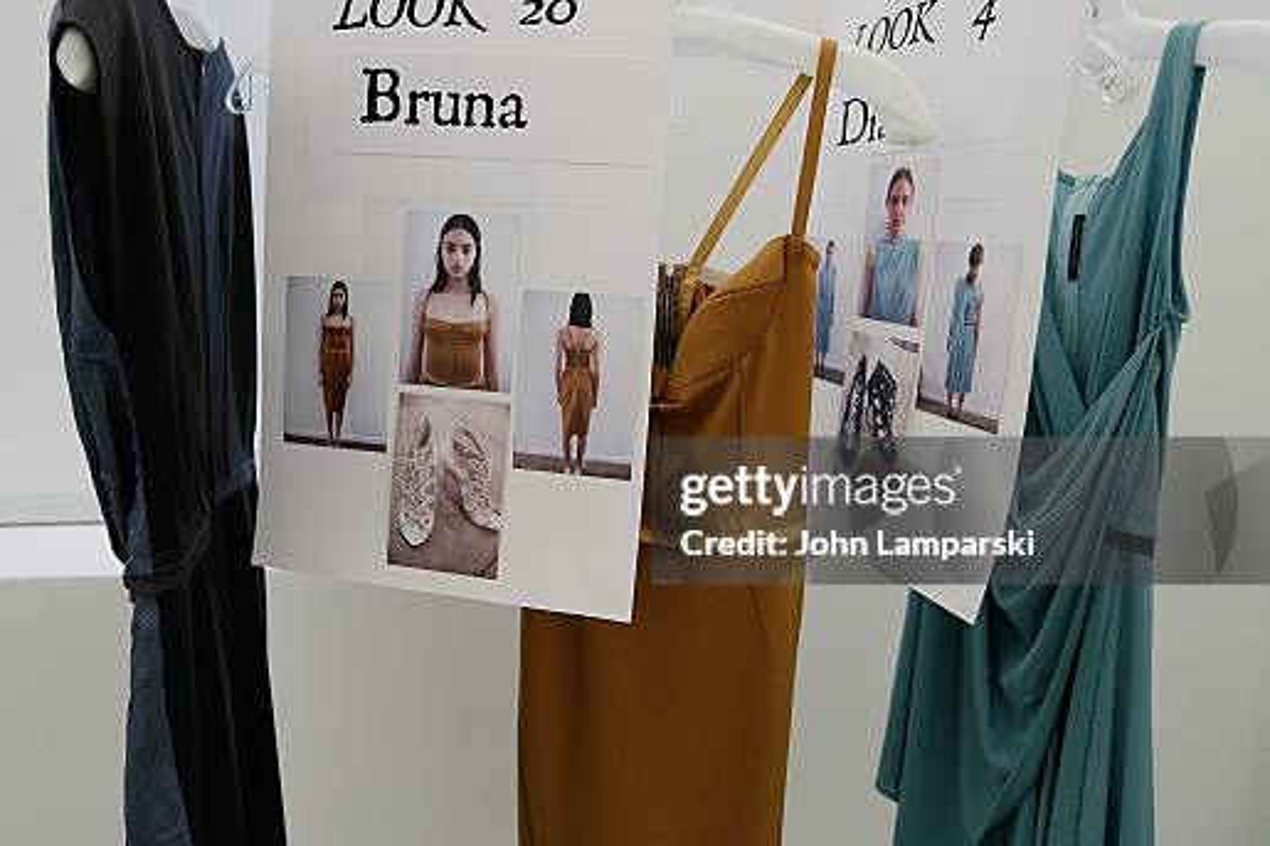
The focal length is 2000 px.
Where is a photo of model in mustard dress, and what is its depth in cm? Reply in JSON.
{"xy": [578, 381], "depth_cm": 129.1}
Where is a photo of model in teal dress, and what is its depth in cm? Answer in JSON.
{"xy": [962, 334], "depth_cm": 136.2}
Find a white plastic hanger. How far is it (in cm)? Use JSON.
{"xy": [795, 50], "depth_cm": 138.5}
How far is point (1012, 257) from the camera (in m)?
1.32
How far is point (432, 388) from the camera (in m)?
1.32
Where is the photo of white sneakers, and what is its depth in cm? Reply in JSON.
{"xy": [447, 484], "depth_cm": 131.3}
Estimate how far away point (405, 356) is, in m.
1.32
